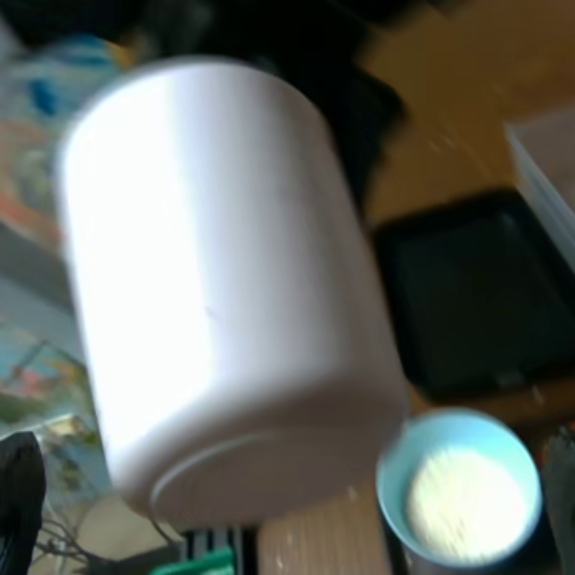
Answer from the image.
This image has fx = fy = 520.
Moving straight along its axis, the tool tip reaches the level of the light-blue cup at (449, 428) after 279 millimeters.
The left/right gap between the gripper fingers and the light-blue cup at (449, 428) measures 131 millimeters to the right.
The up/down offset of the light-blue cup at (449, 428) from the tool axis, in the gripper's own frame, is 223 millimeters down.
